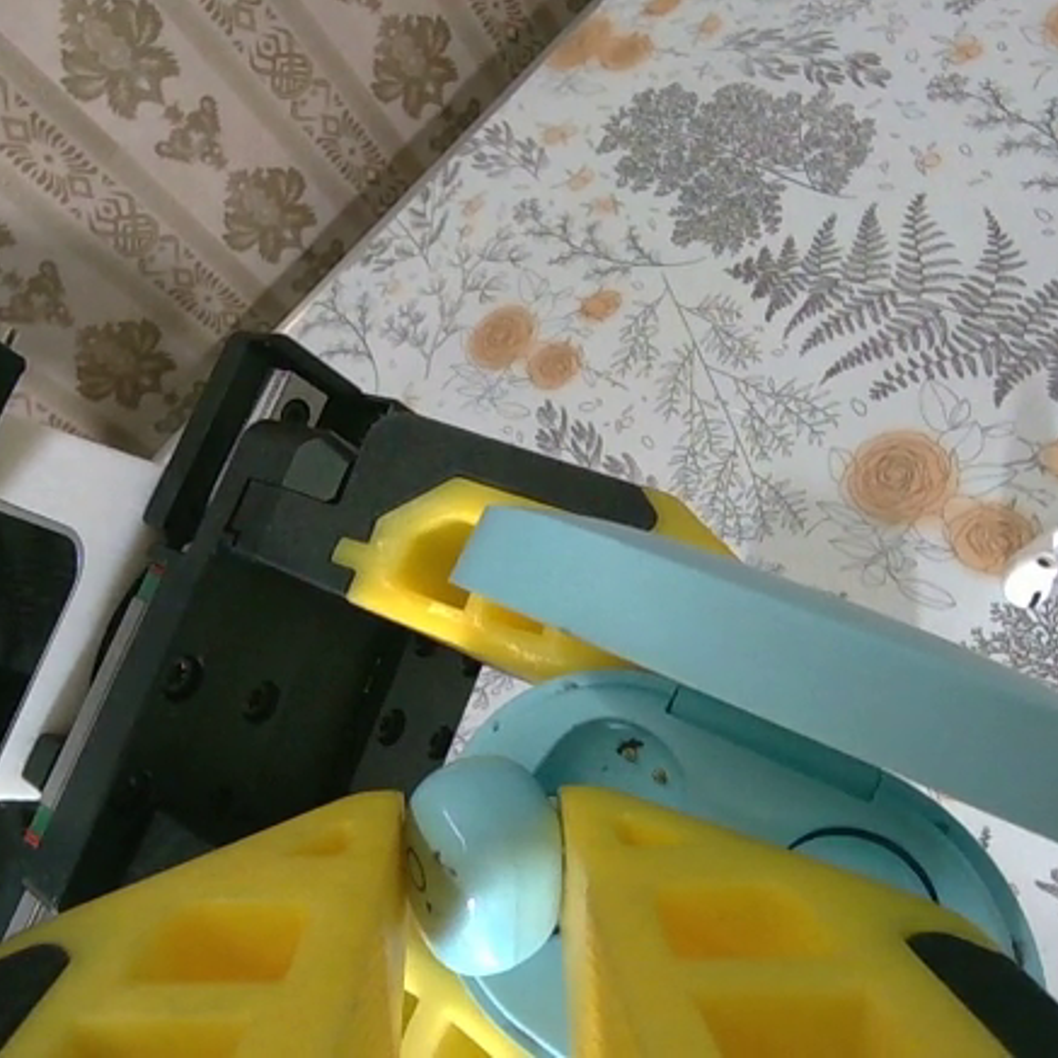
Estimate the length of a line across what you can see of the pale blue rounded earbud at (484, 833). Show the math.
True size ≈ 1.9 cm
Endpoints: (484, 756), (484, 974)
Apparent size = 974 - 756 = 218 px
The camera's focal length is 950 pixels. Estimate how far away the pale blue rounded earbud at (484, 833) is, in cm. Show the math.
Distance = focal length × true size / apparent size = 950 × 1.9 / 218 = 8.3 cm
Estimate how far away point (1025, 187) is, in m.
0.396
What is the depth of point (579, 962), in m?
0.076
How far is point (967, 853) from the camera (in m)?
0.085
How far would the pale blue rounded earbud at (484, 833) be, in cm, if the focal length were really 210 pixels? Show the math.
Distance = focal length × true size / apparent size = 210 × 1.9 / 218 = 1.8 cm
